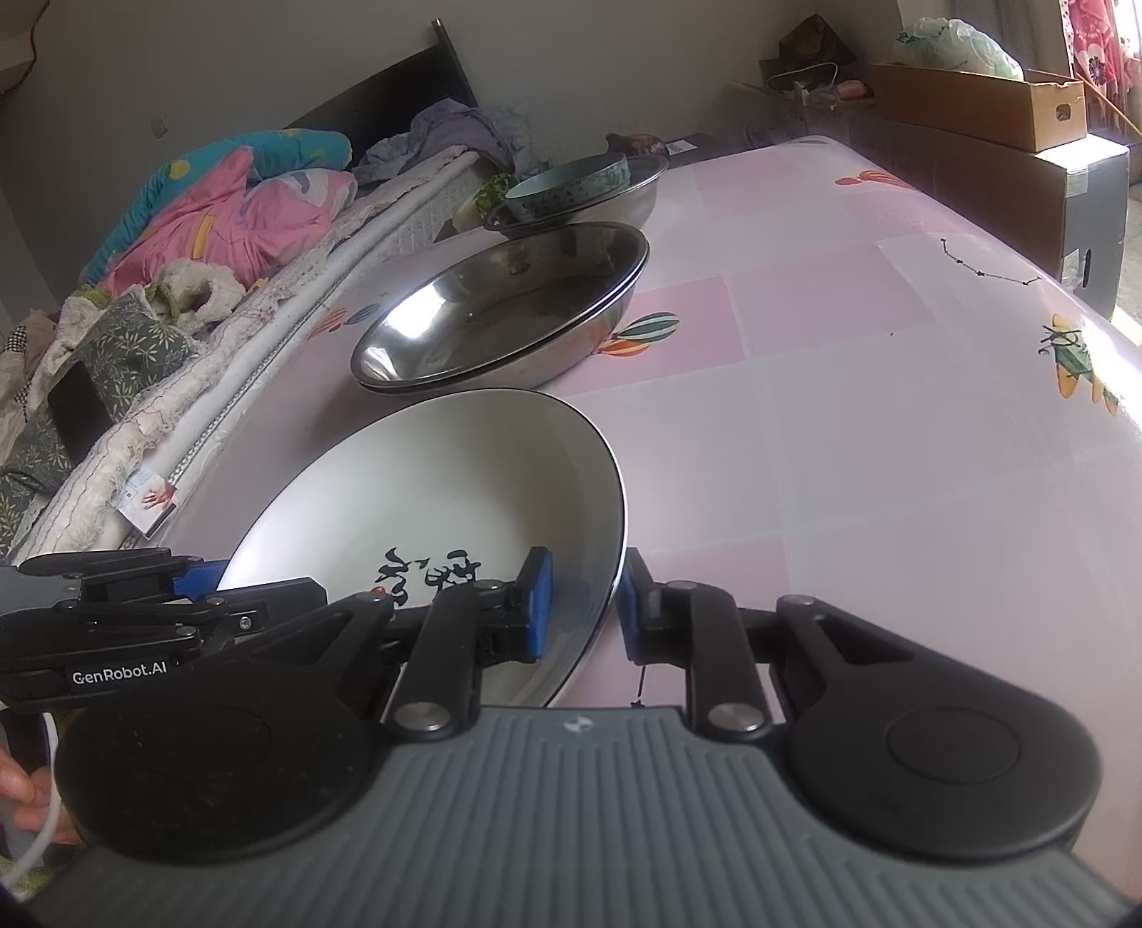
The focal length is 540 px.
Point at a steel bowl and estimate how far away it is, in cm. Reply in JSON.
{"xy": [517, 314], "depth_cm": 36.0}
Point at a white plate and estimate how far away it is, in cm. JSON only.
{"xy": [446, 491], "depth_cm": 20.8}
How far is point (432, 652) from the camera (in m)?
0.071
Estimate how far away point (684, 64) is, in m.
1.535
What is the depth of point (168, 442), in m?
0.437
